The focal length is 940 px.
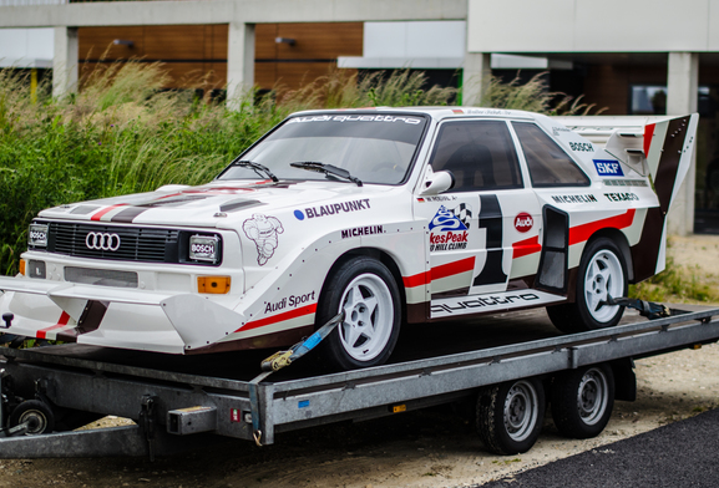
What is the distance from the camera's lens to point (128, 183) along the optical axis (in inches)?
367

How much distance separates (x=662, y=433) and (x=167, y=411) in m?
3.78

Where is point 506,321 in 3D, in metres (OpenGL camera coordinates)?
(1.22, -0.65, -7.78)

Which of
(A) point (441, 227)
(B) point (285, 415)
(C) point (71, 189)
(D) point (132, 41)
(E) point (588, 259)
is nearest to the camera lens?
(B) point (285, 415)

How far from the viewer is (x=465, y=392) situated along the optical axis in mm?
5838

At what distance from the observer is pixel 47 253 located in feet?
17.9

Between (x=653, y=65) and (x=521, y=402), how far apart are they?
2010 centimetres

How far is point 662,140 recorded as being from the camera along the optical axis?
771 centimetres

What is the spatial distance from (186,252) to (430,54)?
21481mm

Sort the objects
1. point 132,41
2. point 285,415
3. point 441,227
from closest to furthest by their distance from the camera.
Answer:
point 285,415 → point 441,227 → point 132,41

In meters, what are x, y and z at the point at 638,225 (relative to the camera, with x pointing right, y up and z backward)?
(2.25, 0.15, -7.54)

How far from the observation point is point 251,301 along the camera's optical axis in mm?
4785

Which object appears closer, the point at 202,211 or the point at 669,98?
the point at 202,211

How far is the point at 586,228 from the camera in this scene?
22.9 feet

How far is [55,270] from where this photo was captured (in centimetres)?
538

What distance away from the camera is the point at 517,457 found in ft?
20.2

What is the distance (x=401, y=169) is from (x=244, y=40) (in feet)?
64.4

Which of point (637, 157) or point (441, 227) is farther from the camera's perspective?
point (637, 157)

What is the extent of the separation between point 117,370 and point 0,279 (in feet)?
2.59

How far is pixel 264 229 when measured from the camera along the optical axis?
4935 millimetres

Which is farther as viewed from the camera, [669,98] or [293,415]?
[669,98]

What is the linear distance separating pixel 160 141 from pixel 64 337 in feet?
18.9

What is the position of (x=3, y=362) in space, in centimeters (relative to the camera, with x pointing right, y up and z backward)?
(-211, -70, -553)
